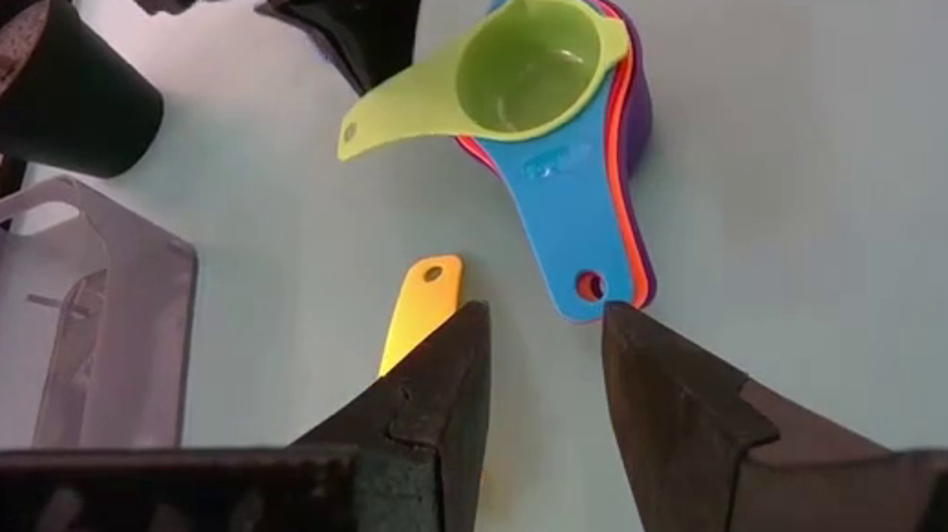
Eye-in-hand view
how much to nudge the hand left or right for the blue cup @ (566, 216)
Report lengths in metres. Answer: right 0.015
